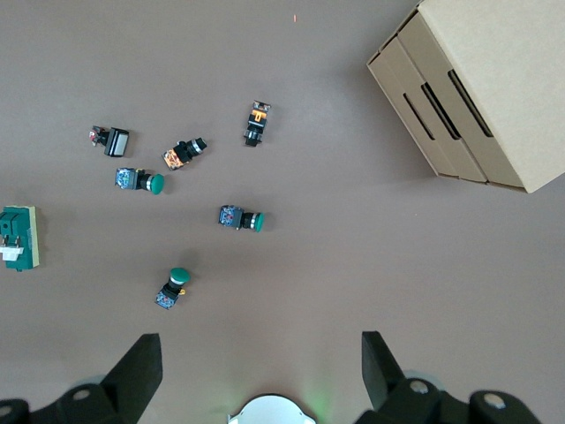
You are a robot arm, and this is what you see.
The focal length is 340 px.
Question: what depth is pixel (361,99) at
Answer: Pixel (361,99) sits 60.7 cm from the camera.

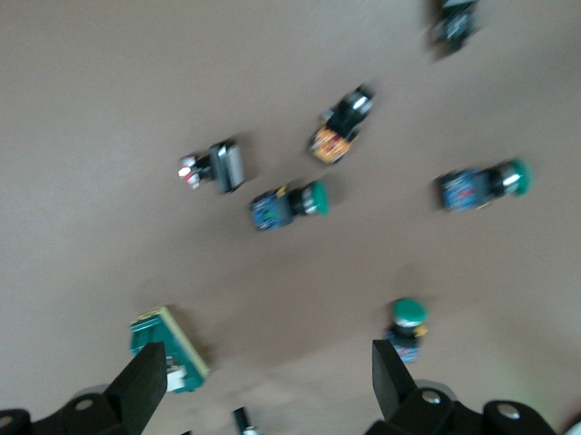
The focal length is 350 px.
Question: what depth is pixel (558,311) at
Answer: Pixel (558,311) sits 42.8 cm from the camera.

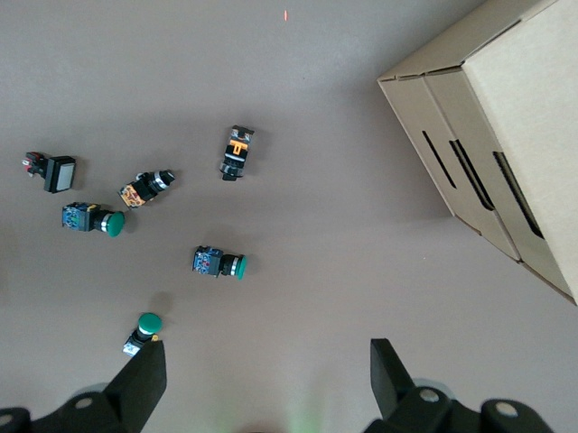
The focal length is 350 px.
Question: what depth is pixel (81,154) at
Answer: Pixel (81,154) sits 50.3 cm from the camera.

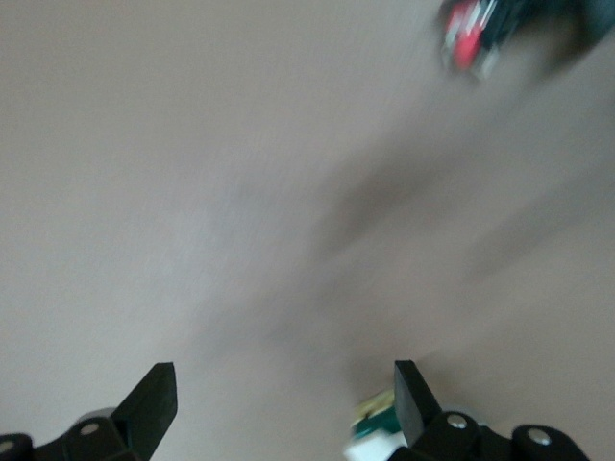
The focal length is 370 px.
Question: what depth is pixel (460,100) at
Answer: Pixel (460,100) sits 17.0 cm from the camera.

